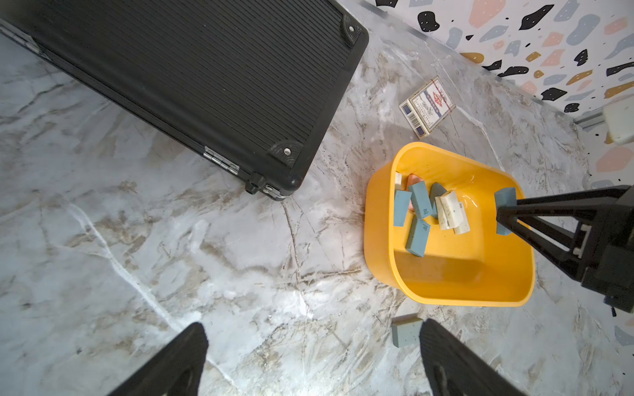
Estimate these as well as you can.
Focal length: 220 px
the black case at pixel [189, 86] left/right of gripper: Left.
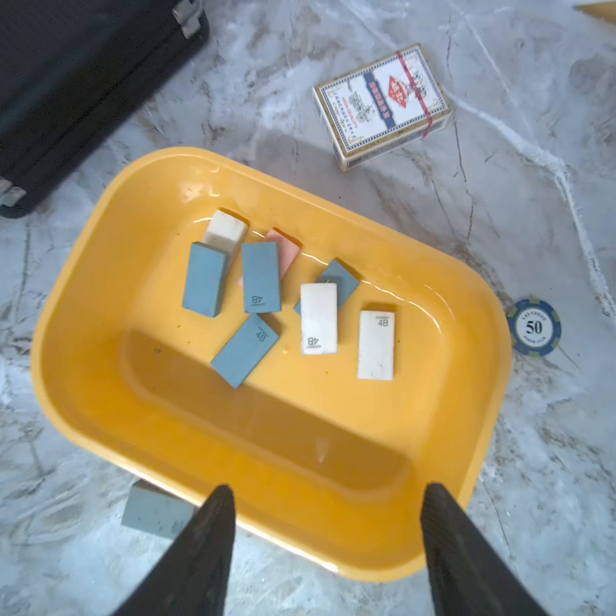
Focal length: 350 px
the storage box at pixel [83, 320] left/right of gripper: Left.
